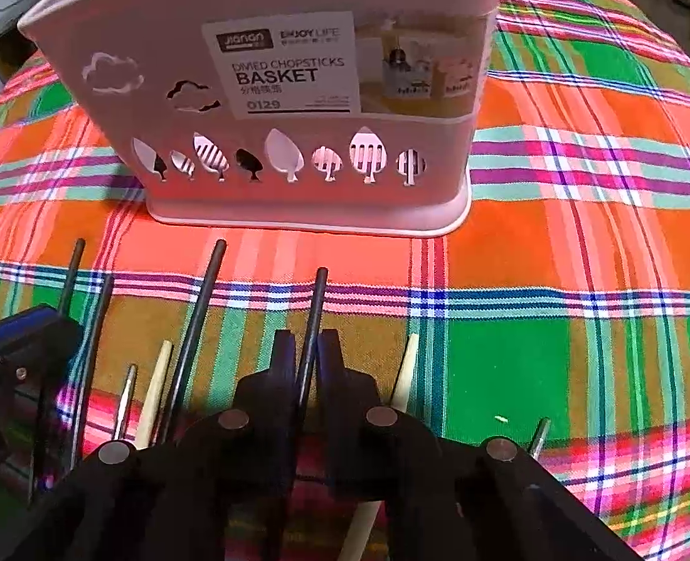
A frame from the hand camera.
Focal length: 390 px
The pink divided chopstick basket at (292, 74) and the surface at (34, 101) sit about 0.308 meters from each other.
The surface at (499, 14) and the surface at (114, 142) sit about 0.251 meters from each other.
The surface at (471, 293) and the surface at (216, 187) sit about 0.104 meters from each other.
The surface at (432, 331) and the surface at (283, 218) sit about 0.072 meters from each other.
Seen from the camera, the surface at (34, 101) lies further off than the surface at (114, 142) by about 0.106 meters.
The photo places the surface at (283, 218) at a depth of 0.151 meters.
